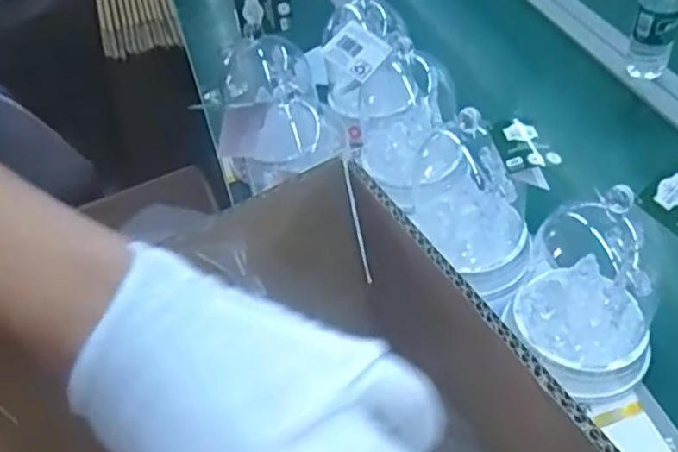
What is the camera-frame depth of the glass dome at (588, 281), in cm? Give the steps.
Opposite edges: (597, 192), (595, 404)
True size across the line of sight: about 20.7 cm
Size in the image = sqrt((597 - 595)^2 + (404 - 192)^2) = 212 px
Focal length: about 650 px
Depth = focal length * true size / size in the image = 650 * 20.7 / 212 = 63.5 cm
